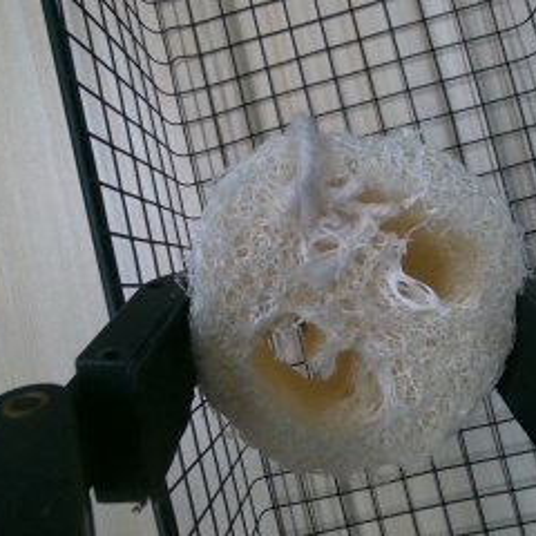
- the pale round loofah sponge, width
(Unit: cm)
- 5 centimeters
- From where this photo was taken, how far away is the pale round loofah sponge (cm)?
- 7 centimeters
